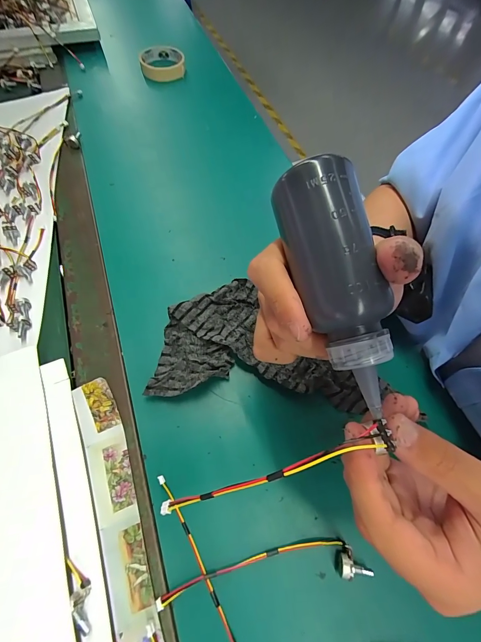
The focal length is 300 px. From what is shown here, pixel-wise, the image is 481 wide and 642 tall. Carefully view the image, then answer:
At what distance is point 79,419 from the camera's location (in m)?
0.28

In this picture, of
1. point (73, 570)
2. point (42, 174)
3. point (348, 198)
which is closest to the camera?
point (348, 198)

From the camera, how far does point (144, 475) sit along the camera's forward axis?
0.898ft

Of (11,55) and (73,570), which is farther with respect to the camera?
(11,55)

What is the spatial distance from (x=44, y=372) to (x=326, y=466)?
0.28 meters

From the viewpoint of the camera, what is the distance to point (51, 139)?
48.1 centimetres

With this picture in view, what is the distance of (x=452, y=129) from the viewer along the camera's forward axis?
10.85 inches

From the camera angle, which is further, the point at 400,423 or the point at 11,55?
the point at 11,55

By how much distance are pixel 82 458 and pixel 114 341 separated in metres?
0.12

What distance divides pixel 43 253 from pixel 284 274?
368 mm

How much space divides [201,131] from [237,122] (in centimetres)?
8.0

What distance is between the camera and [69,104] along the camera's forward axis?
0.53 meters

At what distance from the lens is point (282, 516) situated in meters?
0.26

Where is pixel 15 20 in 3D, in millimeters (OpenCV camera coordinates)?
(-450, -601, 590)

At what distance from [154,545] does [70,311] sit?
9.80 inches

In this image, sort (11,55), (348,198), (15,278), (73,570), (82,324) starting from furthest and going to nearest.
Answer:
(11,55) > (15,278) > (82,324) > (73,570) > (348,198)

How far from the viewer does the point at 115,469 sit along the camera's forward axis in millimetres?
270

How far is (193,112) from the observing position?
0.60 m

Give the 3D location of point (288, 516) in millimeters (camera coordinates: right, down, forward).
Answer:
(41, 167, 263)

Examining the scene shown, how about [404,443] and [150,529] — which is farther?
[150,529]

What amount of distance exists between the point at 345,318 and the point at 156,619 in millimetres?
257

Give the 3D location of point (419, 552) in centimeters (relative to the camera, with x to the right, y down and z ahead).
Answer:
(7.9, 10.2, 13.6)

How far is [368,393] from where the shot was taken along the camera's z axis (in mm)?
147
